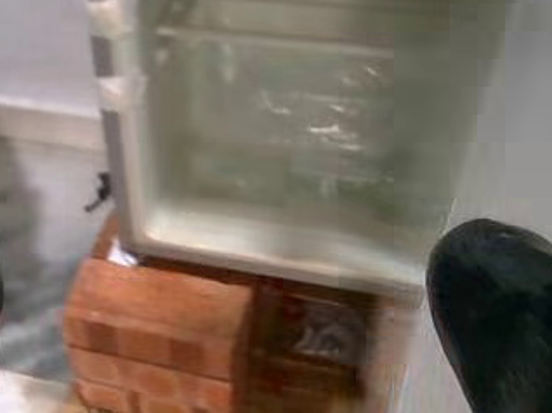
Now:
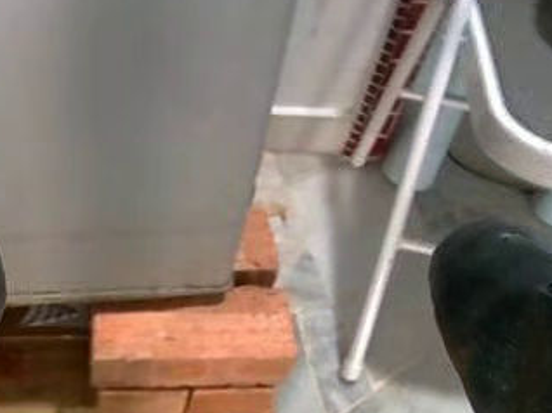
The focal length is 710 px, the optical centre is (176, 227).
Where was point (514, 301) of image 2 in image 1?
on the gripper
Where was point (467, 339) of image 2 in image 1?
on the gripper
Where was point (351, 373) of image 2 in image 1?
out of view
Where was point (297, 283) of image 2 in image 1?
out of view
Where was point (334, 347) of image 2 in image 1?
out of view
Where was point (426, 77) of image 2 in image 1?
out of view
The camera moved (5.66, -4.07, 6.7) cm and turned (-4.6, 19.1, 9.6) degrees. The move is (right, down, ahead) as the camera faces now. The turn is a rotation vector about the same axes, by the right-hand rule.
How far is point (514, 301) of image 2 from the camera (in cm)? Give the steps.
In image 1: it moves with the camera, so can't triangulate
Estimated depth: about 8.2 cm
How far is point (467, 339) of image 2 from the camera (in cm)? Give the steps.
In image 1: it moves with the camera, so can't triangulate
Estimated depth: about 9.2 cm
